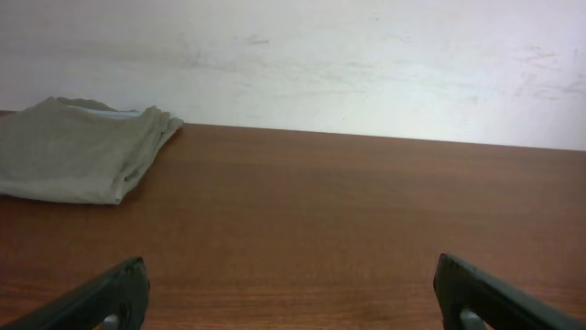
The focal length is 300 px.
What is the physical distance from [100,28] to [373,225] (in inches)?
22.44

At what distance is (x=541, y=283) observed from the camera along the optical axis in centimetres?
32.8

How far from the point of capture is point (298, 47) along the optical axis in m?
0.556

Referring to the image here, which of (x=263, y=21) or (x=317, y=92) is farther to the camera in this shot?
(x=317, y=92)

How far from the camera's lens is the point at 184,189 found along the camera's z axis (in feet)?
1.345

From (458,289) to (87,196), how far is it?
392 millimetres

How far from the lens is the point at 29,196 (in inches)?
13.66

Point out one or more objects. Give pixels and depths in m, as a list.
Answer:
- pale wall [367, 63]: 0.576 m

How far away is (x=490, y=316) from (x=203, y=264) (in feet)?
0.920

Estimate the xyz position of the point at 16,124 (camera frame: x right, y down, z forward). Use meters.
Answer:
(-0.429, -0.064, 0.455)

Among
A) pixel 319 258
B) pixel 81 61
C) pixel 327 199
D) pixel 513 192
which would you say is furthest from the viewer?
pixel 81 61

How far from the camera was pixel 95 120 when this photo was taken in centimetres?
49.4

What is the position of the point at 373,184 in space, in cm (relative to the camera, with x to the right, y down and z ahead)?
(12.5, 3.0, 47.2)

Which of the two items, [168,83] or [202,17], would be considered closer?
[202,17]

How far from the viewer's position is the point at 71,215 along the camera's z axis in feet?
1.128

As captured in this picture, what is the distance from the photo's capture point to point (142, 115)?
1.681 ft

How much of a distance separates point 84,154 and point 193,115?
0.243 m

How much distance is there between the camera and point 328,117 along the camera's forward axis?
627 mm
